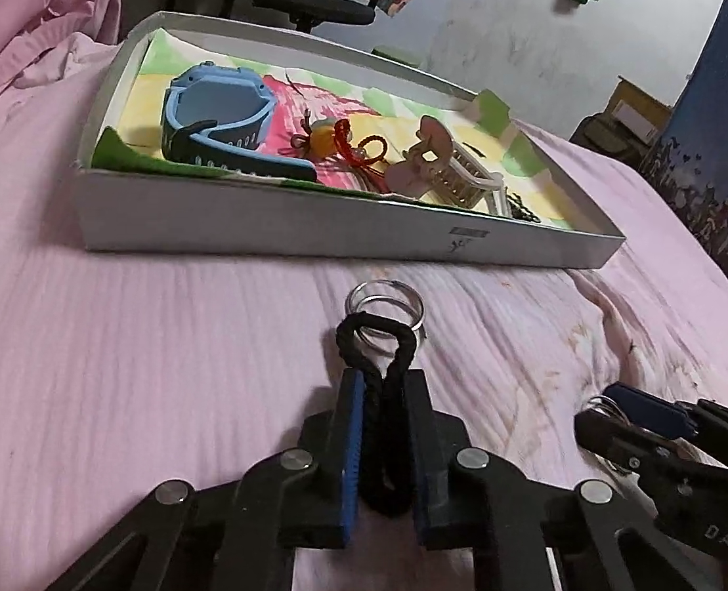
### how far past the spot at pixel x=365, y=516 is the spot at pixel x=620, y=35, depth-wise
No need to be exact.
1759 millimeters.

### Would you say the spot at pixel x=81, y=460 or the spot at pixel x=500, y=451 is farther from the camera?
The spot at pixel x=500, y=451.

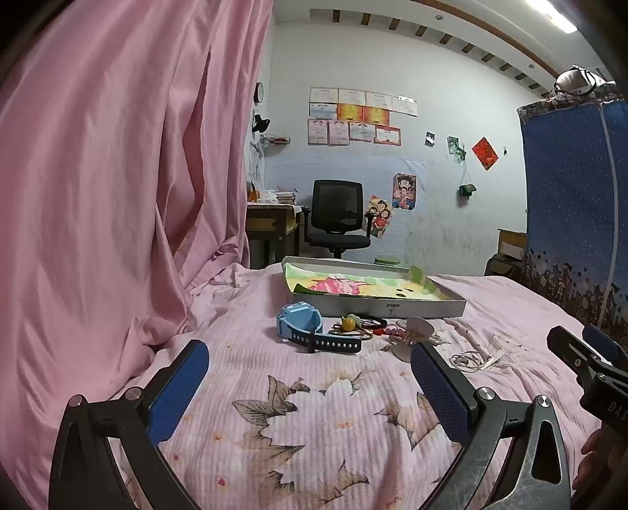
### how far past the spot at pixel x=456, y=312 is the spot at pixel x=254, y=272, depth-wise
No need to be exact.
524 millimeters.

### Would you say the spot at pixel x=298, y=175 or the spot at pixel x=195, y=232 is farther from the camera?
The spot at pixel x=298, y=175.

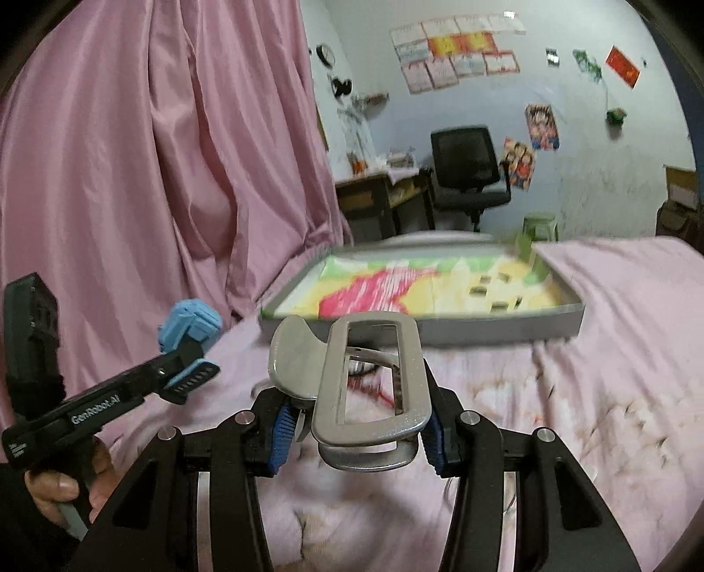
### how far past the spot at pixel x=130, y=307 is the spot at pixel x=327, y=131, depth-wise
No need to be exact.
995 millimeters.

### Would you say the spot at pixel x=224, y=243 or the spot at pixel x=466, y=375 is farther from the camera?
The spot at pixel x=224, y=243.

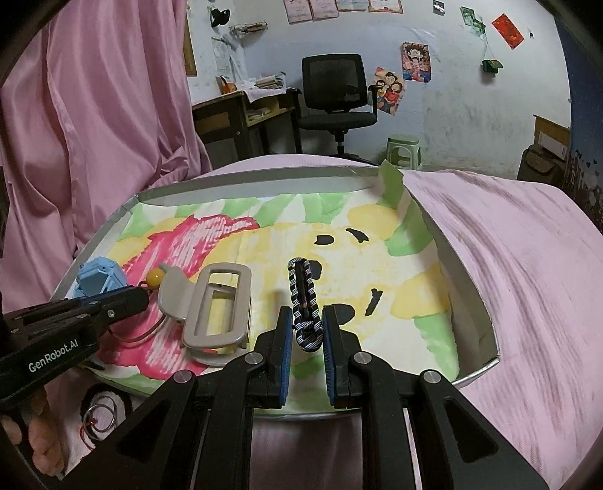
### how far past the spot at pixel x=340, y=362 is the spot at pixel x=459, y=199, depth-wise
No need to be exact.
185 millimeters.

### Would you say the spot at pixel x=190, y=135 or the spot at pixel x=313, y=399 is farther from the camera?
The spot at pixel x=190, y=135.

